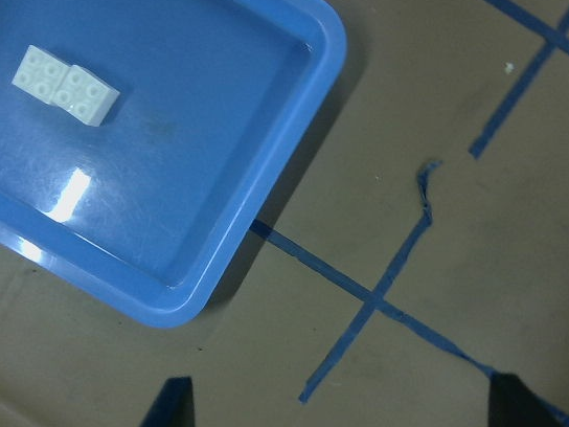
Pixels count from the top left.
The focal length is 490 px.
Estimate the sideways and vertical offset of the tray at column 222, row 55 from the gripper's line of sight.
Left 0.073 meters; up 0.150 meters
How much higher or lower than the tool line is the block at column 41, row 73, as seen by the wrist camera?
Up 0.135 meters
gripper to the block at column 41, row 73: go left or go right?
Left
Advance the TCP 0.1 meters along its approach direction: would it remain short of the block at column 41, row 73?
Yep
